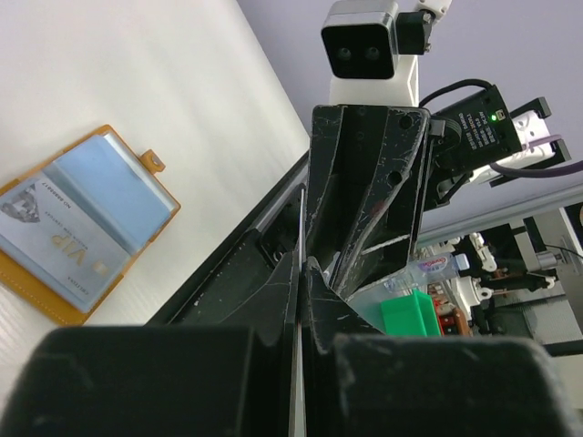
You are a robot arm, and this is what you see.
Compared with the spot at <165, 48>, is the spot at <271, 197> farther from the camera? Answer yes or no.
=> Yes
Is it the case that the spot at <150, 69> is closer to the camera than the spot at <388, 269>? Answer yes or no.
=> No
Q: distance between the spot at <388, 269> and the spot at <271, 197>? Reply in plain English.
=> It's about 33.6 cm.
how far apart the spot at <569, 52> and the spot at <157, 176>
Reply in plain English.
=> Approximately 67.1 cm.
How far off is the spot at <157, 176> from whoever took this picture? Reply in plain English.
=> It's roughly 36.1 cm from the lens.
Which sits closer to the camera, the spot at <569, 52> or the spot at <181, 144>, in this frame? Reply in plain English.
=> The spot at <181, 144> is closer to the camera.
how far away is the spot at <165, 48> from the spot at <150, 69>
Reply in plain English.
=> That's roughly 5.3 cm.
